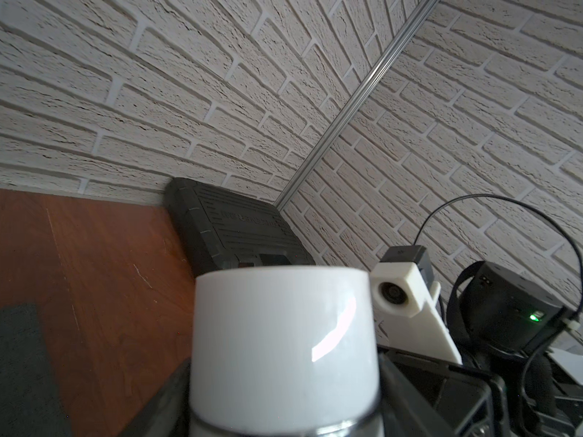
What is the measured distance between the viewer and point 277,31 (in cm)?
53.1

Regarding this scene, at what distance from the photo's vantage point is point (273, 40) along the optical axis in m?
0.539

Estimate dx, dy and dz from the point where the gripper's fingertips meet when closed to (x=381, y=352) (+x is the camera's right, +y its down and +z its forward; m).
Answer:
(0.079, 0.054, 0.114)

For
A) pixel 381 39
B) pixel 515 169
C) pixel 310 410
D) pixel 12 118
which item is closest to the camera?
pixel 310 410

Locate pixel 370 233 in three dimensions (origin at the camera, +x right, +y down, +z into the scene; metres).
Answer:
(0.250, 0.048, 0.780)

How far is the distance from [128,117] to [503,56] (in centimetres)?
88.4

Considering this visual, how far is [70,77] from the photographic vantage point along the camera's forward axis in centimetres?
37.5

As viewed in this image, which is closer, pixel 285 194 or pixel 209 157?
pixel 209 157

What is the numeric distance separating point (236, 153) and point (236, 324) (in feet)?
2.149

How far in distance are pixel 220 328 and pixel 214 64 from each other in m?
0.543

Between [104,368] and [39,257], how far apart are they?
17.5 cm

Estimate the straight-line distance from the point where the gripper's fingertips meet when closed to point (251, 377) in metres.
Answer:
0.035

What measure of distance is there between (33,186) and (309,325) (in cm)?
58.9

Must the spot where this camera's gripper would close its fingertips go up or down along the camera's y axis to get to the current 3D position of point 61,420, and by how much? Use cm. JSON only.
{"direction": "down", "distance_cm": 13.3}

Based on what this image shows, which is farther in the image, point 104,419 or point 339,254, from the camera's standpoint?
point 339,254

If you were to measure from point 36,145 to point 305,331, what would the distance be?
555 millimetres

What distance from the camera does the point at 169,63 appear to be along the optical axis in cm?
44.3

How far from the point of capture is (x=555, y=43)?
0.590 m

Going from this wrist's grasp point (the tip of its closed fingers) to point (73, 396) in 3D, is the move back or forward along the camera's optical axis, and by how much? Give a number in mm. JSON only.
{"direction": "forward", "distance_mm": 156}

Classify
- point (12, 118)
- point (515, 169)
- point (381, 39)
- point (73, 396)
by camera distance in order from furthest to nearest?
point (381, 39), point (515, 169), point (12, 118), point (73, 396)

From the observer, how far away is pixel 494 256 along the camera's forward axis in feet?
2.030

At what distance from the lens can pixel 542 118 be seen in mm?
590

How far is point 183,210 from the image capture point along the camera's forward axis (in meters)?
0.516

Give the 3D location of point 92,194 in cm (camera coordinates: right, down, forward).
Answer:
(-40.7, -4.6, 49.6)

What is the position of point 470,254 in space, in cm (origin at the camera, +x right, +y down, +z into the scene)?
(46.6, 8.9, 64.2)

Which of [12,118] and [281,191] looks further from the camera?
[281,191]

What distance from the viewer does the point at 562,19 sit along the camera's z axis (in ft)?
1.925
